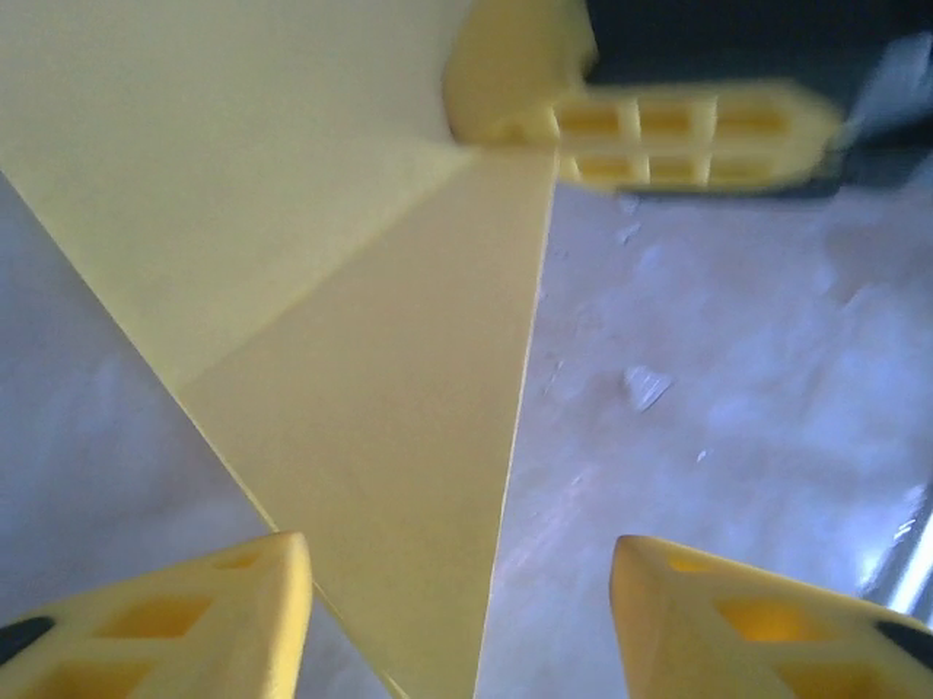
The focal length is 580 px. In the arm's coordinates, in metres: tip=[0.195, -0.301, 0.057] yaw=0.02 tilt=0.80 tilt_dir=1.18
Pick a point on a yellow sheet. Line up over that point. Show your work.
Yellow sheet: at (244, 171)
Spot straight below the gripper: (394, 547)
Gap right in the picture ≈ -0.040 m
Gap up in the picture ≈ 0.084 m
Picture right, in the arm's axes = (cos(yaw), sin(yaw)) = (cos(0.02), sin(0.02)) = (1.000, 0.020)
Picture up, in the arm's axes = (-sin(yaw), cos(yaw)) = (-0.020, 1.000)
Move = gap right * picture right + gap up * picture up = -0.040 * (1.000, 0.020) + 0.084 * (-0.020, 1.000) = (-0.042, 0.083) m
Goal = tip + move = (0.195, -0.301) + (-0.042, 0.083) = (0.153, -0.218) m
Distance to move = sqrt((-0.042)^2 + 0.083^2) = 0.093 m
Lined up to begin with (within 0.02 m)? 0.093 >= 0.02, so no
